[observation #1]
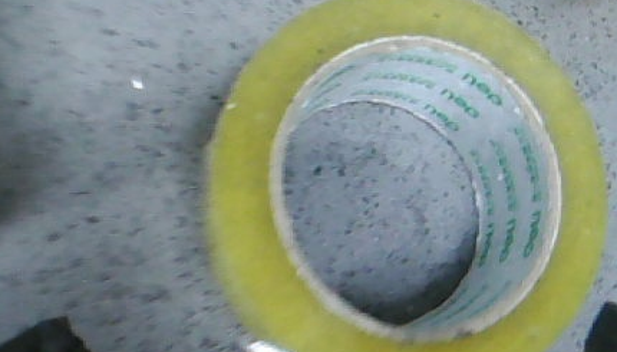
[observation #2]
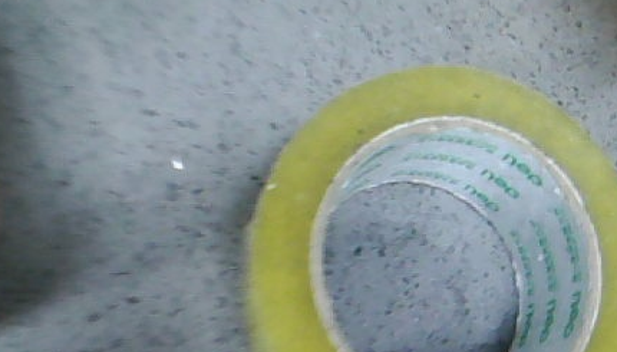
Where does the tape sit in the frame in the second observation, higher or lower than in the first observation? Lower
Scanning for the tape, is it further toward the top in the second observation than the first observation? No
